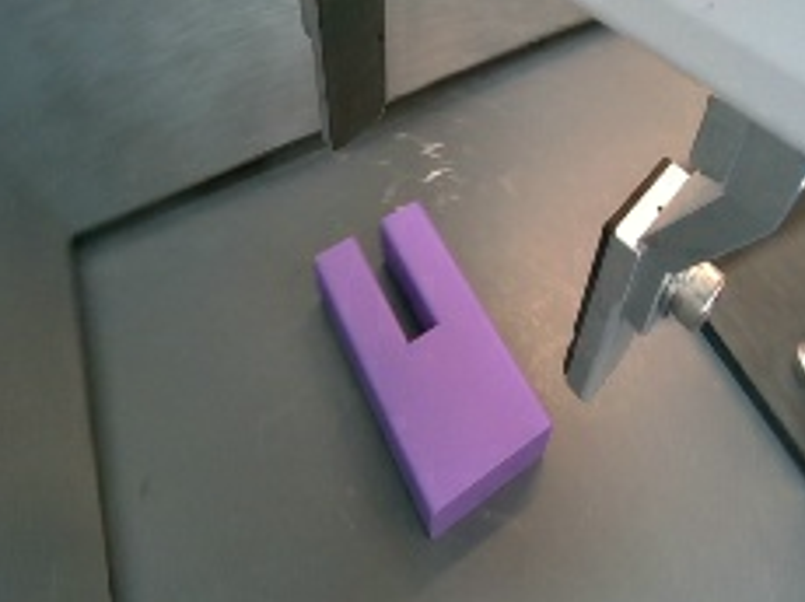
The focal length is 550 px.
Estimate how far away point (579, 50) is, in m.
0.330
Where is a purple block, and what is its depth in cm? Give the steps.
Pixel: (456, 414)
Edges: (370, 397), (495, 335)
Size in pixels = √((495 − 370)² + (397 − 335)²) = 140 px
True size ≈ 5.3 cm
Depth = focal length × true size / size in pixels = 550 × 5.3 / 140 = 20.8 cm
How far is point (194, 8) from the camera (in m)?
0.263
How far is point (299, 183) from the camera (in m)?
0.284
